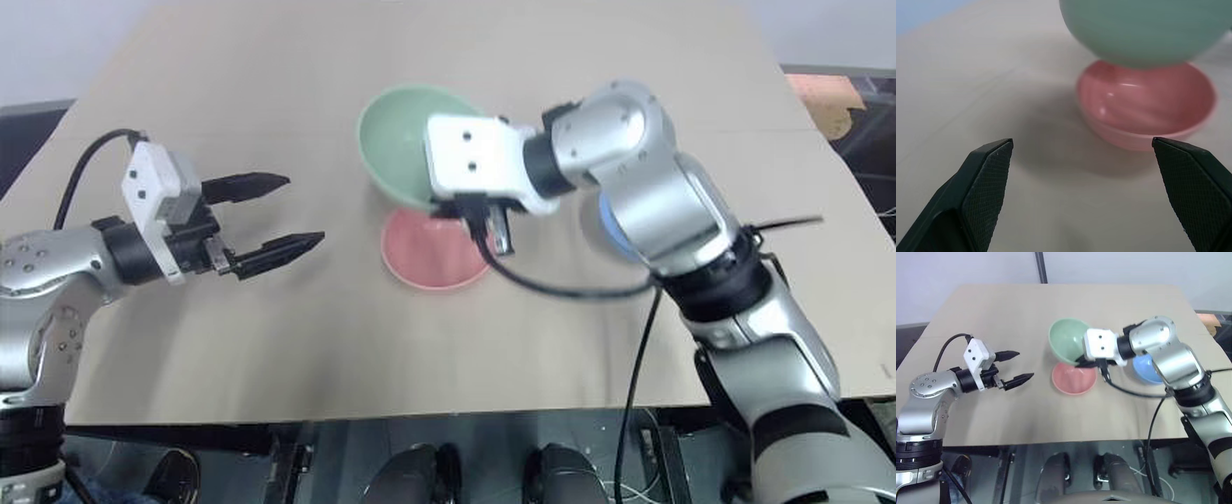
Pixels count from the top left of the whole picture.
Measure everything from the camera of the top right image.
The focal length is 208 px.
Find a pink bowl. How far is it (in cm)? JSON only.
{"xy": [1148, 105], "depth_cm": 25.0}
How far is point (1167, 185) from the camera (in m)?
0.089
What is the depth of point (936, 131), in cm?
28.2
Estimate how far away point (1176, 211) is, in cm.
8.1
